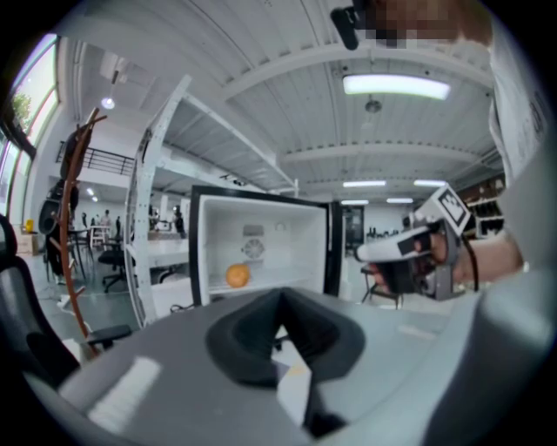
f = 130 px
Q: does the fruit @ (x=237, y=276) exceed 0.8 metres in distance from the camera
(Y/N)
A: N.
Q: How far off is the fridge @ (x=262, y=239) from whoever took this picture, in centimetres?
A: 54.2 centimetres.
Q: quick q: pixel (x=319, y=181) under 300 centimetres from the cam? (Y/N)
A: N.
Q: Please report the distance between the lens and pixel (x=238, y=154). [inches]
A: 44.2 inches.
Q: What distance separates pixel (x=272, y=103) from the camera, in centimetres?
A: 145.8 centimetres.
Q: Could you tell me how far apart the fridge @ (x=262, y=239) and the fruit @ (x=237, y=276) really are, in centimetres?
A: 23.4 centimetres.
